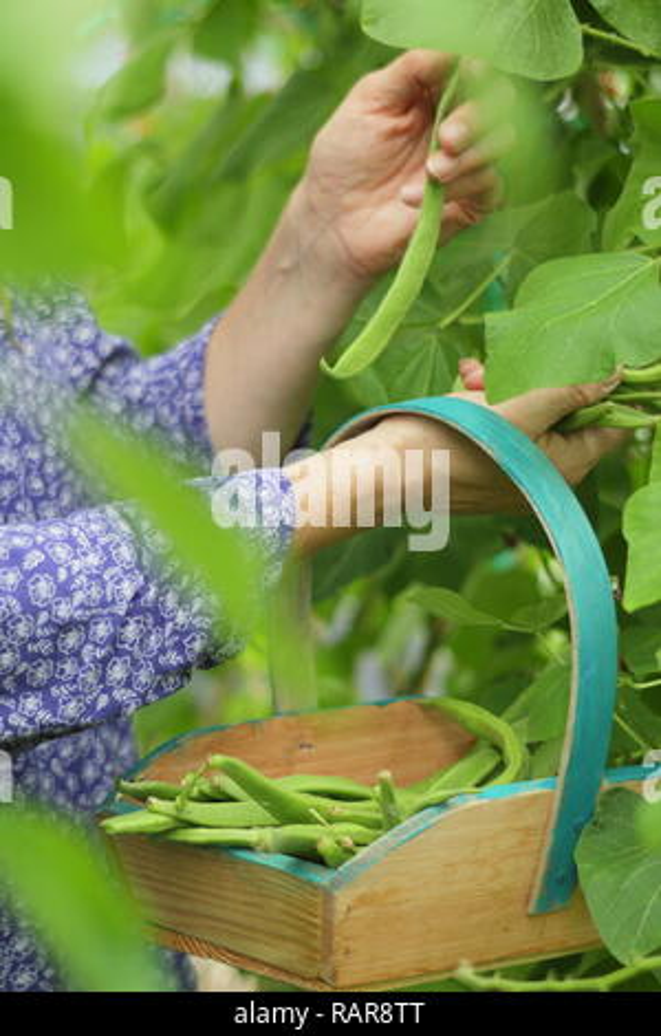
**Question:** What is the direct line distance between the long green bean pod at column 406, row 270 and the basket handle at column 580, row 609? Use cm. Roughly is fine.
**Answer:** 24 centimetres.

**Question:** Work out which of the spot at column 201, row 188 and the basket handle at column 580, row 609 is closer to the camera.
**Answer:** The basket handle at column 580, row 609.

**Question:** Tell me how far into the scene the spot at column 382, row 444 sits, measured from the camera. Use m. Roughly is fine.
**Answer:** 1.44 metres.

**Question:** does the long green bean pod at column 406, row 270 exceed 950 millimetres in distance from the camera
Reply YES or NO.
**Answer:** YES.

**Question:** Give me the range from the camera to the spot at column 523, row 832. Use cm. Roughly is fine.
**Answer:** 130 centimetres.

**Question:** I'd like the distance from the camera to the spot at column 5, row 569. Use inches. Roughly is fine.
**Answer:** 54 inches.

